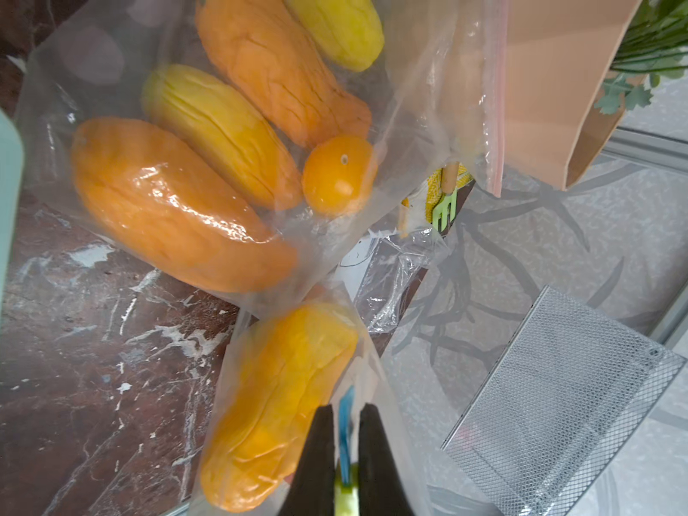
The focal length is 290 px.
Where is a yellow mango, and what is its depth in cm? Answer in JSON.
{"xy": [196, 106], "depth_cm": 15.6}
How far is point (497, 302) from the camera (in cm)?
61.8
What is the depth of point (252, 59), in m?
0.16
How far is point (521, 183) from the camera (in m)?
0.62
